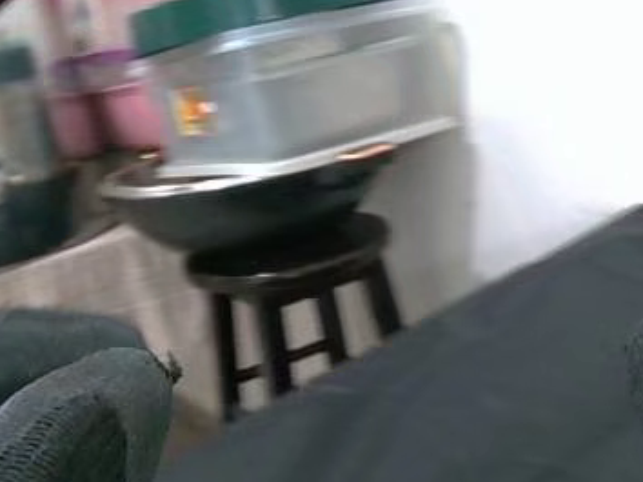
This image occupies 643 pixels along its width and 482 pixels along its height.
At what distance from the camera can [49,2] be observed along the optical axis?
39.96 inches

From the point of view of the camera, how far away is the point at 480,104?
0.868 metres

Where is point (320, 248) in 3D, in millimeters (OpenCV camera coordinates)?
(0, 10, 857)

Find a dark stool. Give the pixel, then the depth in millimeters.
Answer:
(300, 281), 841 millimeters

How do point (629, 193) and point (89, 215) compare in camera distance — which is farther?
point (89, 215)

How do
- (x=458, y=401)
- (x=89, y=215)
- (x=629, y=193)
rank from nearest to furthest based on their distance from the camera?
(x=458, y=401), (x=629, y=193), (x=89, y=215)

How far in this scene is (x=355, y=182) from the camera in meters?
0.813

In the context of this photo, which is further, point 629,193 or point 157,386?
point 629,193

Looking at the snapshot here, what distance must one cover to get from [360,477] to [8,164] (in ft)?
2.493

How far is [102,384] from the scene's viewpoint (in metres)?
0.083

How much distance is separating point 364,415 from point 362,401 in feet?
0.051

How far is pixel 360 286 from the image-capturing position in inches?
36.28

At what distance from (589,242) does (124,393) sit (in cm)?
62.2

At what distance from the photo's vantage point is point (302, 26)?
760 mm

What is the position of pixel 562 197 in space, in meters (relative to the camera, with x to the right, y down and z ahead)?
(0.269, -0.047, 0.820)

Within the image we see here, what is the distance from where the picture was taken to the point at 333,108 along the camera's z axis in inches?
31.63

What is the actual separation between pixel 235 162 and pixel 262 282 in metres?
0.136

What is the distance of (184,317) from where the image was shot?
1.076m
